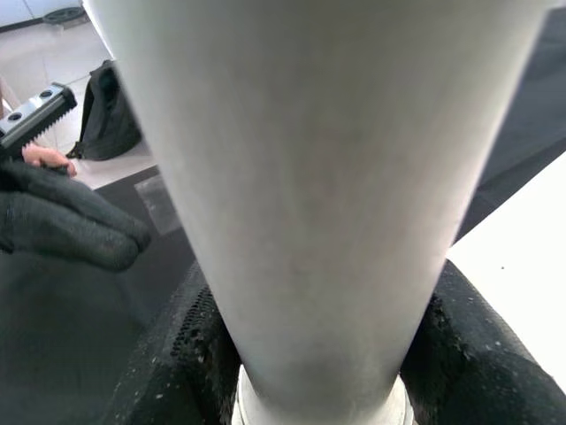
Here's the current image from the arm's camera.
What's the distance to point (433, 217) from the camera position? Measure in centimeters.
Estimated at 4.8 cm.
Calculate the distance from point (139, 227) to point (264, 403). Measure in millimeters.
I get 124 mm.
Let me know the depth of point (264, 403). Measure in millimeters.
The camera is 73 mm from point (264, 403).
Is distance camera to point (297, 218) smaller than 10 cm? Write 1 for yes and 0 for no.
1
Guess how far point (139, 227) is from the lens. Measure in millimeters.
Point (139, 227) sits about 173 mm away.
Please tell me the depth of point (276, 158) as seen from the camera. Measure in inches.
1.6 in from the camera.
